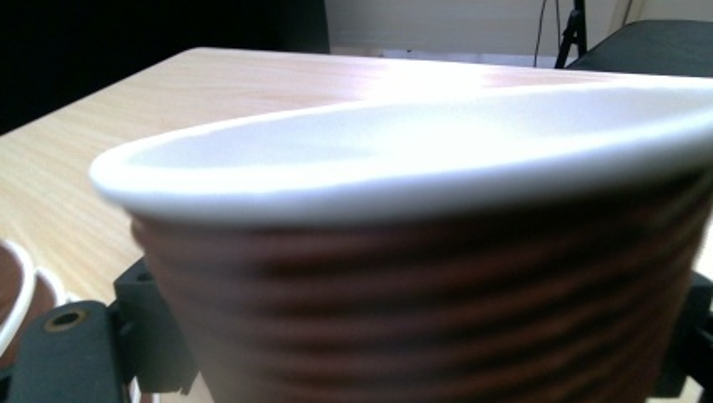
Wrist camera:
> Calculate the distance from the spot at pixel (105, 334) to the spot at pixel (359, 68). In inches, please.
~14.4 inches
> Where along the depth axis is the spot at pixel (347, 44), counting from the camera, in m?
~1.719 metres
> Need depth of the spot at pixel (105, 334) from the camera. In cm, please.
~6.9 centimetres
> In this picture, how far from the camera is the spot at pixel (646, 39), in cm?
~86.0 centimetres
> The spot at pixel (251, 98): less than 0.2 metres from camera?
No
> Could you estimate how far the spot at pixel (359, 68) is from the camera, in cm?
~39.0 centimetres
